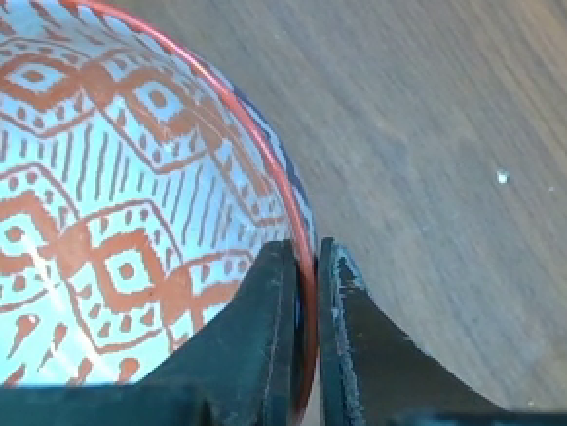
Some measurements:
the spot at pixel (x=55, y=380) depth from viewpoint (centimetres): 19.9
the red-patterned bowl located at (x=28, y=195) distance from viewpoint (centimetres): 19.7
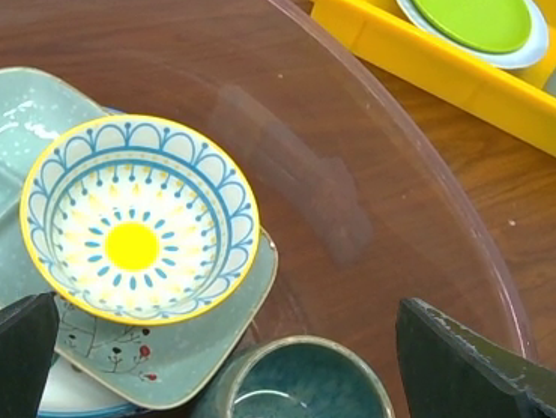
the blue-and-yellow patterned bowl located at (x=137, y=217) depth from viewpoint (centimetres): 34.2
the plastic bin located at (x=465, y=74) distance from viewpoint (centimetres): 54.8
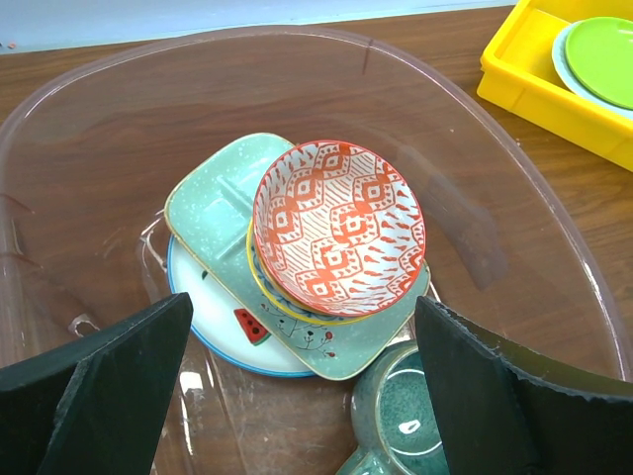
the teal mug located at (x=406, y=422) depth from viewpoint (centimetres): 32.4
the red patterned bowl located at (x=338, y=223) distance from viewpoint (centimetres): 29.4
